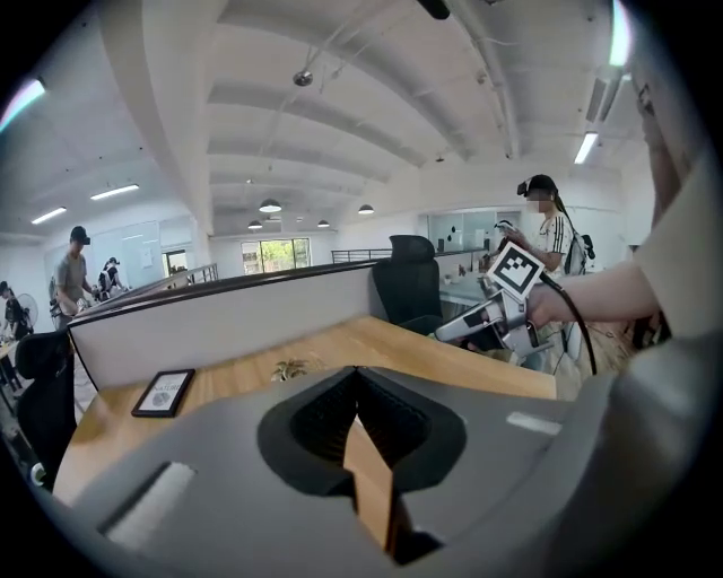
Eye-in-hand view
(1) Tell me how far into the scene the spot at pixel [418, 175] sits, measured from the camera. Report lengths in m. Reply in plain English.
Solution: The distance between the lens and the spot at pixel [418, 175] is 4.744 m.
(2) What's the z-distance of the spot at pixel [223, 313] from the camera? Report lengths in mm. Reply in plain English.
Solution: From where the picture was taken, the spot at pixel [223, 313] is about 482 mm away.
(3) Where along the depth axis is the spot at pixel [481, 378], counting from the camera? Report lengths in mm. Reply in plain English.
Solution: Seen from the camera, the spot at pixel [481, 378] lies at a depth of 371 mm.
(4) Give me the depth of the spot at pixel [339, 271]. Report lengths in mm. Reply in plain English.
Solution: Looking through the camera, the spot at pixel [339, 271] is about 780 mm away.
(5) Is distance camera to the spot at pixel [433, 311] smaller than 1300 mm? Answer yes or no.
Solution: yes
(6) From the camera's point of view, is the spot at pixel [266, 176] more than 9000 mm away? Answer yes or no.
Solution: no
